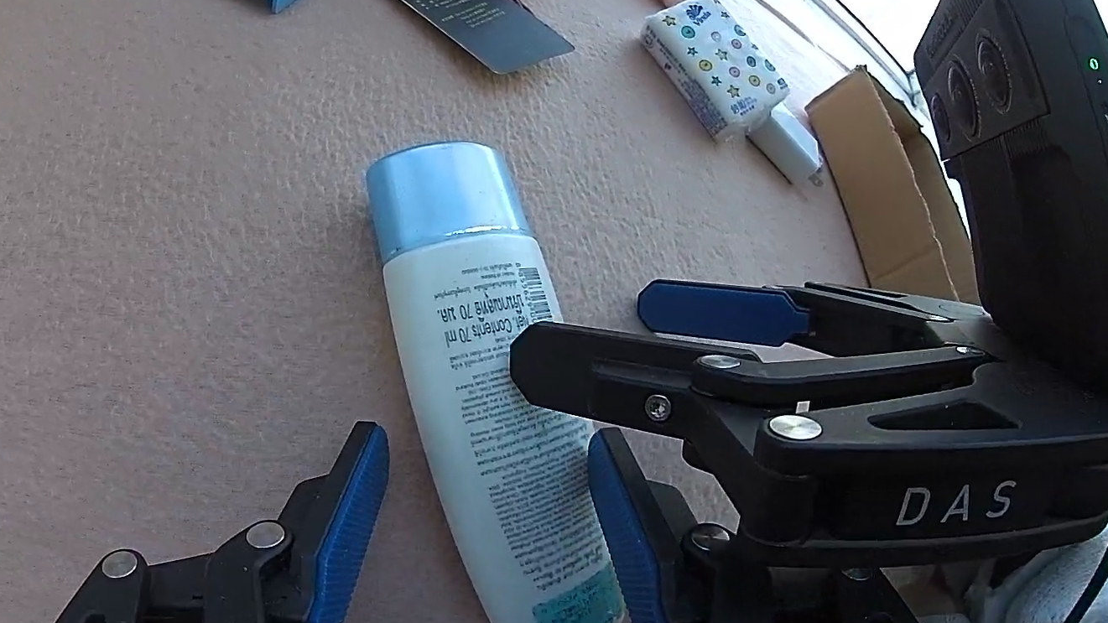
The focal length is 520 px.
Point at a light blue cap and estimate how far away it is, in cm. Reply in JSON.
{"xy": [447, 200], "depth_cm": 12.4}
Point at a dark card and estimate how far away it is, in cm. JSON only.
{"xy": [460, 7], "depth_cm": 18.9}
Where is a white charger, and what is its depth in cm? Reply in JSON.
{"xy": [787, 142], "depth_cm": 25.3}
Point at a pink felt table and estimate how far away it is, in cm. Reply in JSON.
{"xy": [65, 230], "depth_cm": 10.6}
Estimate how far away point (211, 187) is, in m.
0.13
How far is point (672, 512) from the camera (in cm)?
8.4
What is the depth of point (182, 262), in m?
0.12
